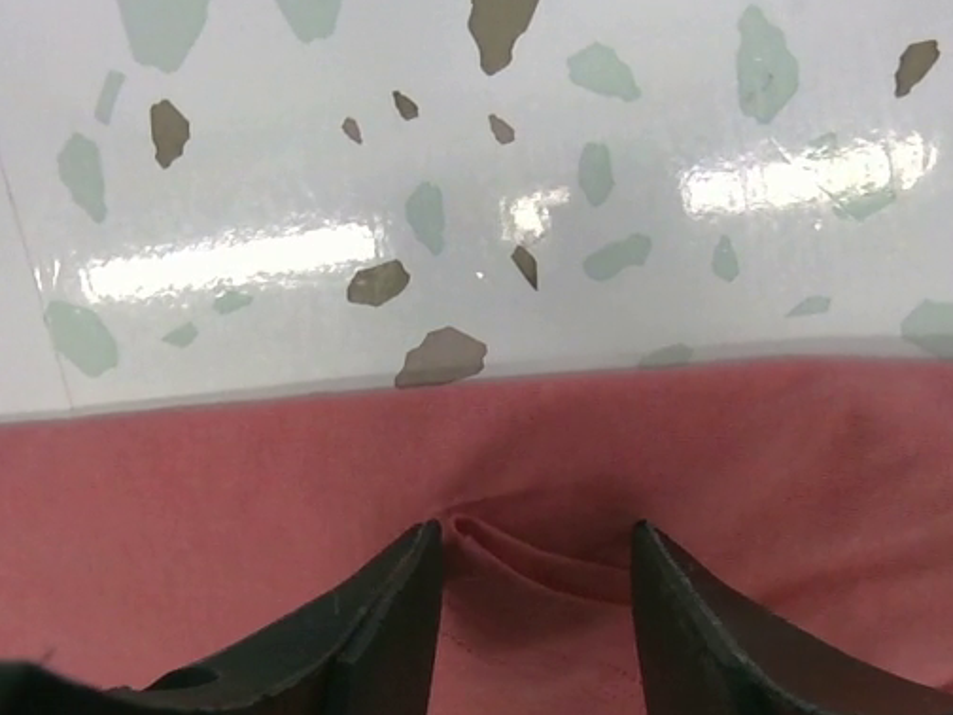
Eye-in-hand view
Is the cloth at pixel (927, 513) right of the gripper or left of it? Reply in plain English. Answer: Right, that's it.
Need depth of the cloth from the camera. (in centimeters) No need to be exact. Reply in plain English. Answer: I'd estimate 15 centimetres.
